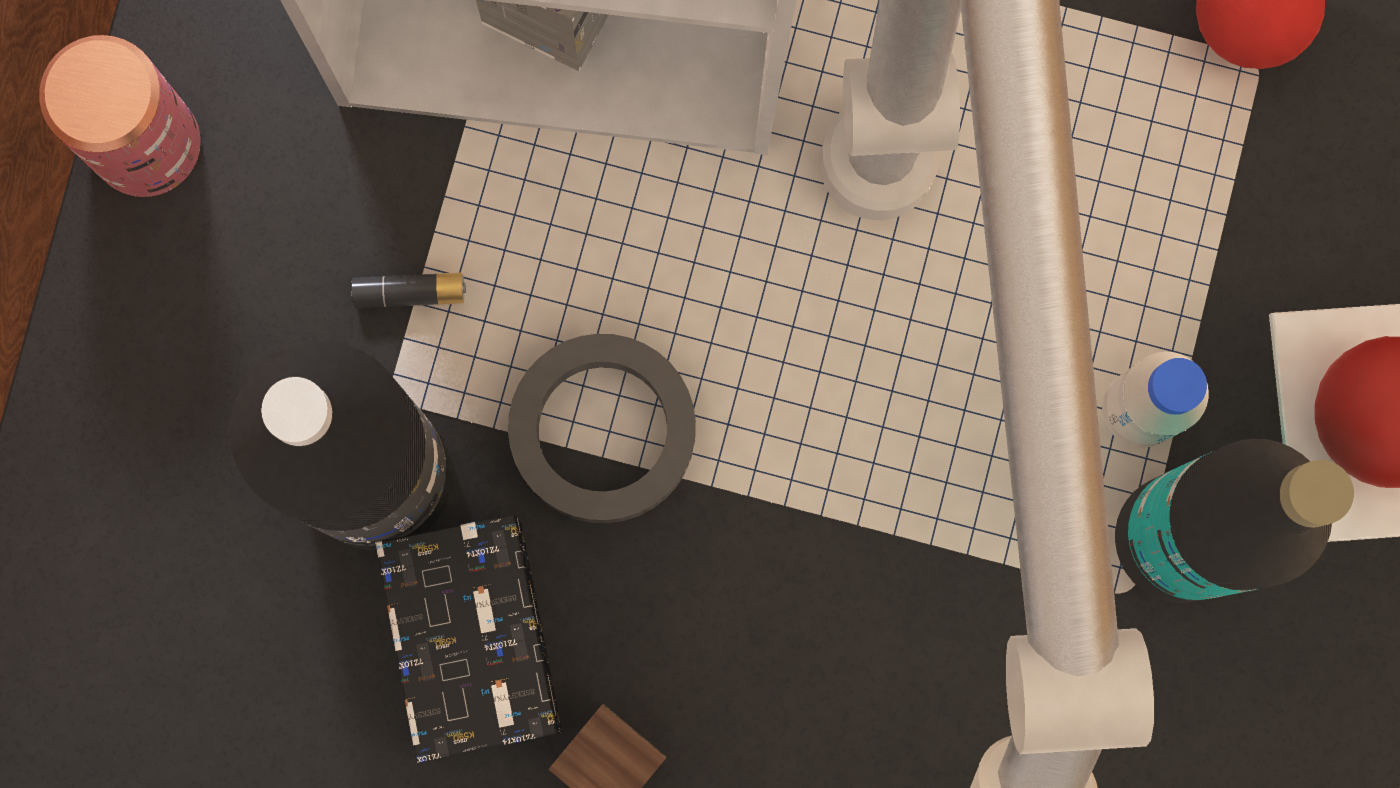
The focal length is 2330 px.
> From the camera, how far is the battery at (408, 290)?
1.37 metres
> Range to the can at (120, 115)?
1.27 metres
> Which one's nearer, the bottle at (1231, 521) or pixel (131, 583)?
the bottle at (1231, 521)
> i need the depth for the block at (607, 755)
1.31 metres
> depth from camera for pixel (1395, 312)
1.33 metres
